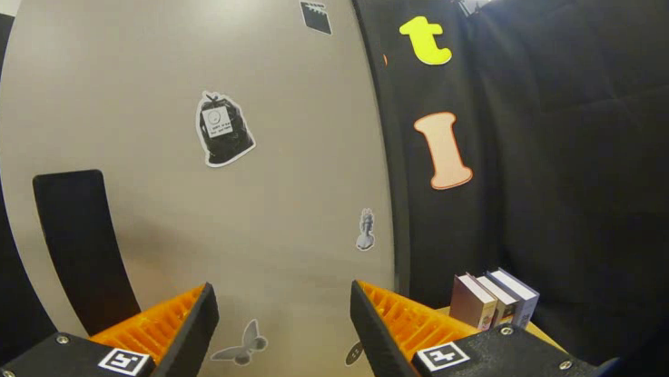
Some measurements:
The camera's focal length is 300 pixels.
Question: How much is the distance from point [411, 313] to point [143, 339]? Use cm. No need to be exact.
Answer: 11

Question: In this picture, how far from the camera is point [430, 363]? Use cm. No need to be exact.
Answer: 7

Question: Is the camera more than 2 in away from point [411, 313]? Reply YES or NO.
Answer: YES

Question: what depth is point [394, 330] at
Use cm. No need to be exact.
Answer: 11

